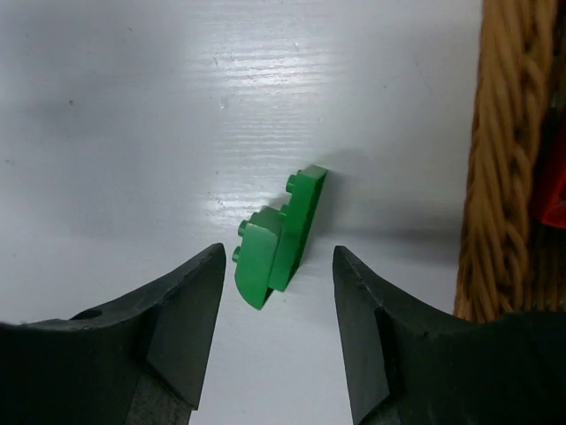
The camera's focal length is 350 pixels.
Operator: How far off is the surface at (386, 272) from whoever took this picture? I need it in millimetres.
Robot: About 189 millimetres
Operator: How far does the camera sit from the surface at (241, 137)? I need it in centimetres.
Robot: About 19.2 centimetres
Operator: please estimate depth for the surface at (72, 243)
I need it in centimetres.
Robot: About 24.9 centimetres
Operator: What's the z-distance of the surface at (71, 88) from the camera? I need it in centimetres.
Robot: About 21.4 centimetres
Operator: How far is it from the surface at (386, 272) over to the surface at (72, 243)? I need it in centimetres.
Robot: About 21.8 centimetres
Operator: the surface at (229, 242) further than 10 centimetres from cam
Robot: Yes
